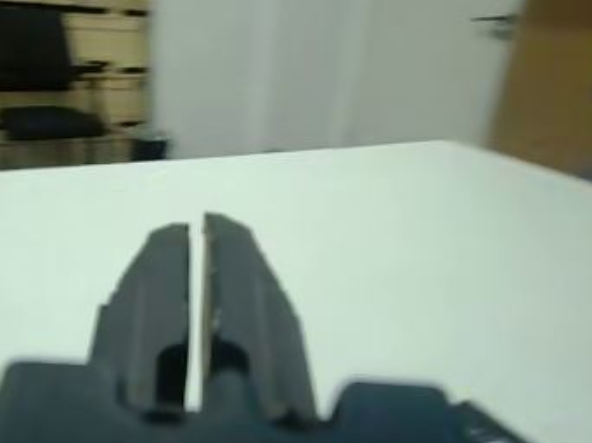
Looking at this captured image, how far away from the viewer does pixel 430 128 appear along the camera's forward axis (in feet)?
10.520

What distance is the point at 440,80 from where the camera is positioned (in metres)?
3.131

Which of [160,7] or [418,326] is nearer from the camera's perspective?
[418,326]

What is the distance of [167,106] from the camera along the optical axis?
3126 mm

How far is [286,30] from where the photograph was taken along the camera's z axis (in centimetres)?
337.1

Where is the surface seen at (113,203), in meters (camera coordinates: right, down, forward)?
(-0.193, -0.021, 0.525)

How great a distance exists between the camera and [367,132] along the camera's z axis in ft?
11.866

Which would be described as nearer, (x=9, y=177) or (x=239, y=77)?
(x=9, y=177)

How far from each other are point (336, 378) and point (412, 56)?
321.7cm

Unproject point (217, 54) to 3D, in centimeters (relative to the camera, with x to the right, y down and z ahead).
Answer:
(-48.2, -101.0, 319.1)

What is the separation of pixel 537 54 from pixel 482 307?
216.0cm

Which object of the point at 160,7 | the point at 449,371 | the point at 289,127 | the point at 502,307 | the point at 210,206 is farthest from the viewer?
the point at 289,127

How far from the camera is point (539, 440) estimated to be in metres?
0.287

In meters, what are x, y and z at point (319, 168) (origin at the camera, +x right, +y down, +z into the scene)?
(0.031, -0.073, 0.754)

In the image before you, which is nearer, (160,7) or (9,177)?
(9,177)

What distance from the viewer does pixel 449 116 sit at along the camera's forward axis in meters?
3.090

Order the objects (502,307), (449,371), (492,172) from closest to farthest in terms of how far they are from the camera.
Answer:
(449,371)
(502,307)
(492,172)

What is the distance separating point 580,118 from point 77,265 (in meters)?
2.173

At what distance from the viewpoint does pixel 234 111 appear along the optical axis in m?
3.362

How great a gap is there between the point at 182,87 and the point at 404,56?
1320 mm

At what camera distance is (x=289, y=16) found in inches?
131.92

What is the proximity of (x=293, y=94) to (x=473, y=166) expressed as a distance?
2787mm

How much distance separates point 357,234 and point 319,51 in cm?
318.9
